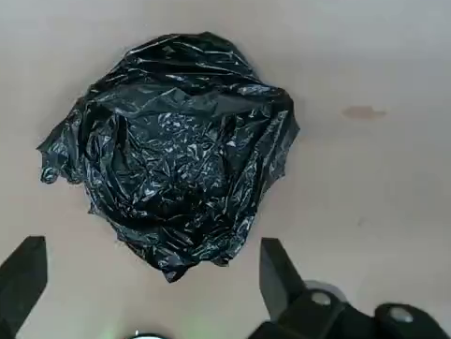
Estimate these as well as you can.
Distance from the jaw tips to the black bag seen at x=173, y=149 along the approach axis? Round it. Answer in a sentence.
The approach depth from the fingertips to the black bag seen at x=173, y=149 is about 44cm.
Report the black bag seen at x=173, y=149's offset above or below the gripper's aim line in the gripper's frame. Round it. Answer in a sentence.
The TCP, moving up or down in the end effector's frame to center on the black bag seen at x=173, y=149, needs to go 4cm down.
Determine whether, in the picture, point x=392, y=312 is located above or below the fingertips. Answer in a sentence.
In the picture, point x=392, y=312 is below the fingertips.
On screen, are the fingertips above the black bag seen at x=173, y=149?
No.
